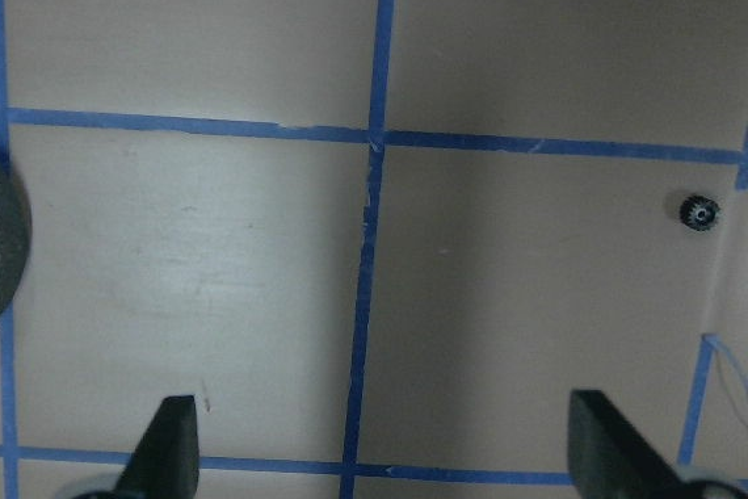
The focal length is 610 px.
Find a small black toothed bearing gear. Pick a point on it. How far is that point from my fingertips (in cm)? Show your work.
Where the fingertips would meet: at (378, 404), depth ≈ 16.0 cm
Small black toothed bearing gear: at (700, 210), depth ≈ 39.3 cm
Forward = object depth - fingertip depth = 39.3 - 16.0 = 23.3 cm
Right of the fingertips ≈ 22.6 cm
Down from the fingertips ≈ -4.2 cm
Straight-line distance = √(forward² + right² + down²) = √(23.3² + 22.6² + (-4.2)²) = 32.7 cm
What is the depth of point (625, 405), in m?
0.428
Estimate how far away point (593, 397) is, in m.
0.137
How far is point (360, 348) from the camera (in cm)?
41.8
